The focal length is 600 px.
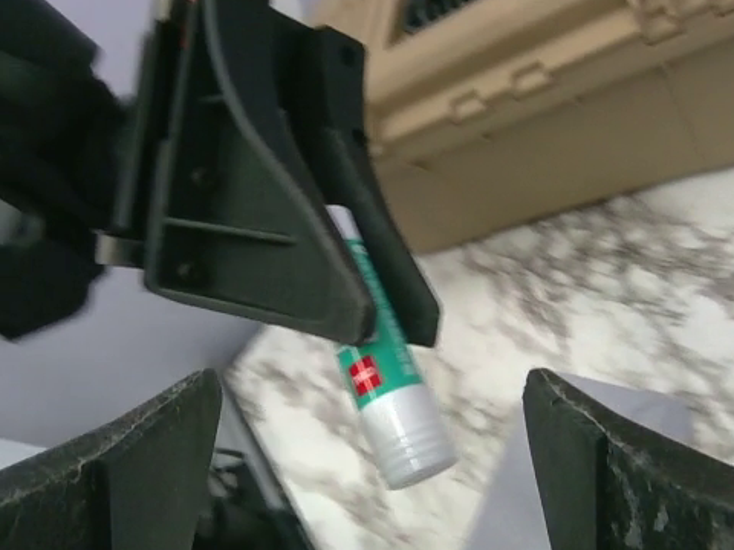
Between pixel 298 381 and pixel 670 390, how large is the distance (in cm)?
40.8

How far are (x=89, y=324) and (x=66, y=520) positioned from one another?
73.0cm

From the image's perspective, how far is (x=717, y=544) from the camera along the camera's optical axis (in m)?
0.06

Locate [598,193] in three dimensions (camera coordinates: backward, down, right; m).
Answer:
(-0.527, -0.073, 0.206)

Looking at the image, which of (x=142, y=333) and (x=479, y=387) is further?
(x=142, y=333)

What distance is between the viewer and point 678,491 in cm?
7.2

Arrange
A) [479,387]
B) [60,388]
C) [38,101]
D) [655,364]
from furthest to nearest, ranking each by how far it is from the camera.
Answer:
[60,388] > [479,387] > [655,364] > [38,101]

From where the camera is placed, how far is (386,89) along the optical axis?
46.0 centimetres

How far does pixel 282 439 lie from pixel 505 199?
35.5 cm

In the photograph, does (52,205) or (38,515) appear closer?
(38,515)

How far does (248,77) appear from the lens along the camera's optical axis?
0.18 meters

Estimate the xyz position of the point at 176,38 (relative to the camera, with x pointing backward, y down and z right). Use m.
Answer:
(-0.198, -0.076, -0.061)

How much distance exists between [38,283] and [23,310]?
0.071ft

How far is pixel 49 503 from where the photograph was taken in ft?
0.25

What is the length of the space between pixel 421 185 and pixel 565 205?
13.5 cm

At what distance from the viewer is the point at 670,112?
0.43 m

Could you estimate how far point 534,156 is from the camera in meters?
0.49

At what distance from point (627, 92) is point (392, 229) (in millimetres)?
316

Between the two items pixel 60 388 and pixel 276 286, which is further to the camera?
pixel 60 388

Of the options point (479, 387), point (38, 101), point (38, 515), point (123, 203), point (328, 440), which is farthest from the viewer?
point (328, 440)

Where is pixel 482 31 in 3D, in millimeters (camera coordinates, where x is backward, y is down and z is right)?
(-408, -164, 78)

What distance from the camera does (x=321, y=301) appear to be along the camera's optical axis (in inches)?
6.13

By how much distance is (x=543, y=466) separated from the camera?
12.5cm
